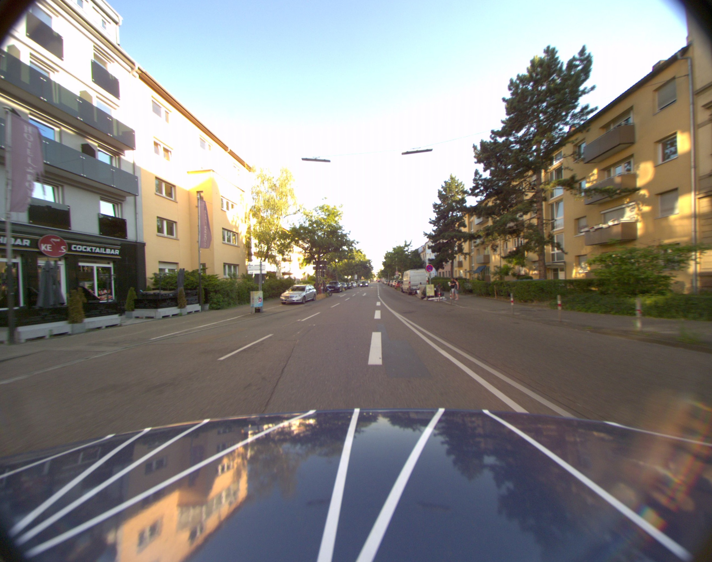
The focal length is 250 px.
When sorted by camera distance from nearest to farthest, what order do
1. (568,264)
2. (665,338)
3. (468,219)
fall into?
(665,338) < (568,264) < (468,219)

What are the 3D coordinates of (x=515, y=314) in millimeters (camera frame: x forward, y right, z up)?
(11007, 6943, -1371)

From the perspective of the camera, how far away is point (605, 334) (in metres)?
7.06

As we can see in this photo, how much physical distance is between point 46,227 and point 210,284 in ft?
23.6

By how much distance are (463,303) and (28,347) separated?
19152 mm

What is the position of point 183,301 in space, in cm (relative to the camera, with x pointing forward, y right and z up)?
(1371, -951, -98)

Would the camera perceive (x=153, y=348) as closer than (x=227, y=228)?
Yes

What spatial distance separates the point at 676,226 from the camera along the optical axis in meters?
12.4

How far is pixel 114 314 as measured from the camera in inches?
401

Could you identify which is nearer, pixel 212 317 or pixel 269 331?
pixel 269 331

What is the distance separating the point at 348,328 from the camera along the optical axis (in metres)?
8.85

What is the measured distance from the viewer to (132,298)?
12.5m

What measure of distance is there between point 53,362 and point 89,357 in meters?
0.63

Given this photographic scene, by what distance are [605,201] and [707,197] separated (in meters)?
5.00

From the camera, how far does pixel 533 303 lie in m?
12.9

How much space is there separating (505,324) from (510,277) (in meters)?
20.5

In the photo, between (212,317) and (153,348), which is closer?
(153,348)

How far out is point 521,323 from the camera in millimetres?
9298

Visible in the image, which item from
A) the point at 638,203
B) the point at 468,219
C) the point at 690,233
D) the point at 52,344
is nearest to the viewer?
the point at 52,344

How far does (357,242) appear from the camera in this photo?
84.4 ft

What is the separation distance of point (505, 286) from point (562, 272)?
9.66 metres

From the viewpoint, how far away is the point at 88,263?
13.2m

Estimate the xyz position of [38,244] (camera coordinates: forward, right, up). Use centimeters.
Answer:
(1092, -1394, 173)
